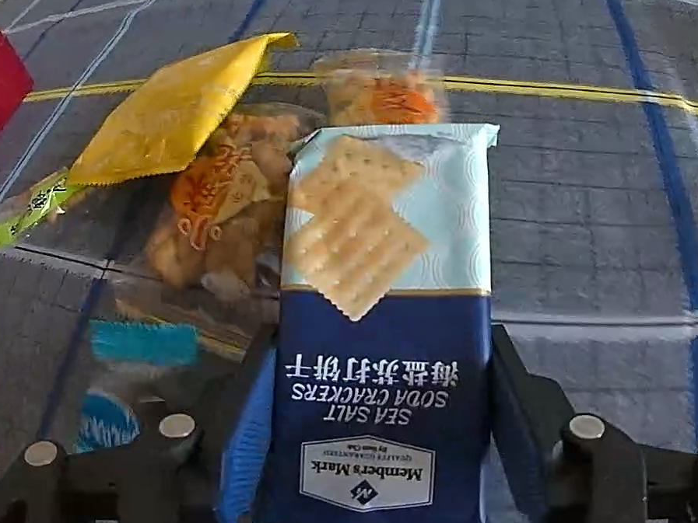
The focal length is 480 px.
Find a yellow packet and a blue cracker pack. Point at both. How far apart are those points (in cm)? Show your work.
Yellow packet: pixel (157, 130), depth ≈ 15.5 cm
Blue cracker pack: pixel (373, 481), depth ≈ 8.8 cm
Gap across the image ≈ 11.4 cm
Depth gap = 15.5 - 8.8 = 6.7 cm
Total distance = sqrt(gap across the image^2 + depth gap^2) = sqrt(11.4^2 + 6.7^2) = 13.2 cm
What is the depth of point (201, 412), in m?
0.08
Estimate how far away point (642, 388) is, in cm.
11.5
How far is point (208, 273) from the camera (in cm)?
13.7
